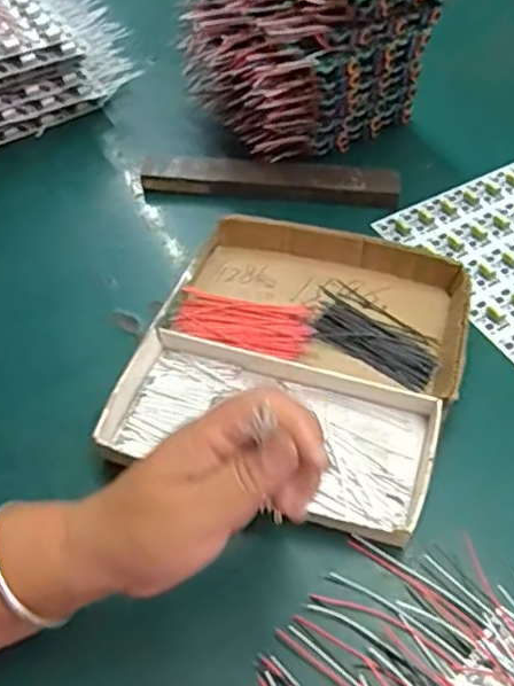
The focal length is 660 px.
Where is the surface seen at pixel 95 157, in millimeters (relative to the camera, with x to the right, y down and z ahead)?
(-139, -159, 585)

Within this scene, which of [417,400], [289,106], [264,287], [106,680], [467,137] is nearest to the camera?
[106,680]

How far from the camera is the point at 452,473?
0.375 m

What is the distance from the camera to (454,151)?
587 mm

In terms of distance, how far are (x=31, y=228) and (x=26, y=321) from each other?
0.304 ft

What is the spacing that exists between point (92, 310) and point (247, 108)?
0.211m

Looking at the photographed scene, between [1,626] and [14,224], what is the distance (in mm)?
340

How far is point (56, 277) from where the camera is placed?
0.486 m

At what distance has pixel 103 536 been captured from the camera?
0.271 metres

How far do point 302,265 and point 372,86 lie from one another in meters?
0.161

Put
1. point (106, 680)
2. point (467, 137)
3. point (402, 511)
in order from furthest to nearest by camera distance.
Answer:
1. point (467, 137)
2. point (402, 511)
3. point (106, 680)

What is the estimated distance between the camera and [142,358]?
1.377ft

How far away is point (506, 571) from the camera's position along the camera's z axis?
13.30 inches

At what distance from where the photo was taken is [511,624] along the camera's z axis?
1.052ft

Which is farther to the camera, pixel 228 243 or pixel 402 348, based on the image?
pixel 228 243

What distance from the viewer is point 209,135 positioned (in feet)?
2.097

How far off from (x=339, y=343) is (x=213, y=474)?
0.602ft

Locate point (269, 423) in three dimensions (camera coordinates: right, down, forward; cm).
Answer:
(0.5, 3.3, 26.6)

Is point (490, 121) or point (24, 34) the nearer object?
point (24, 34)

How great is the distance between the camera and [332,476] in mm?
368

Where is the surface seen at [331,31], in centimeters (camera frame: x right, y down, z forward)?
(5.1, -21.4, 47.3)

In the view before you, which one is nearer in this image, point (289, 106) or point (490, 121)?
point (289, 106)

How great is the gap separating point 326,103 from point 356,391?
0.230 meters
